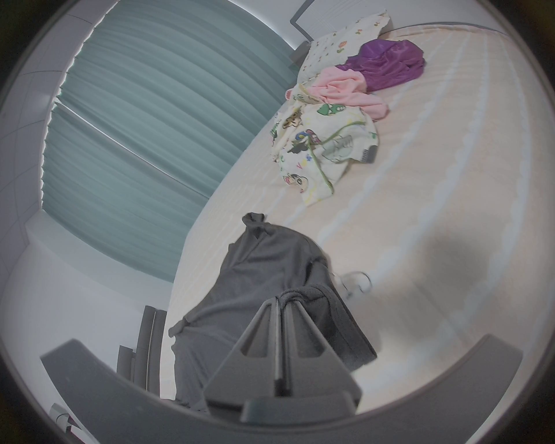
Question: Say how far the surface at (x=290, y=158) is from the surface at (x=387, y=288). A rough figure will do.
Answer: 0.2 metres

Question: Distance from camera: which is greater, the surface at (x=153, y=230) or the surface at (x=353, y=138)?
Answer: the surface at (x=153, y=230)

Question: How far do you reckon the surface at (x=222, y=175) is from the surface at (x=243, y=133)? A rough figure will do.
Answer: 0.5 metres

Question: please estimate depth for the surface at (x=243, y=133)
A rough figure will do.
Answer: 1.3 metres

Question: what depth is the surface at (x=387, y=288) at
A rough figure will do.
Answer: 0.1 metres

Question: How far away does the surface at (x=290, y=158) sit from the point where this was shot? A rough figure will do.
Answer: 0.2 metres

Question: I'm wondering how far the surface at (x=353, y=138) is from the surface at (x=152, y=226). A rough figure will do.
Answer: 2.1 metres

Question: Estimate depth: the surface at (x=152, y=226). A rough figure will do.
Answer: 1.5 metres

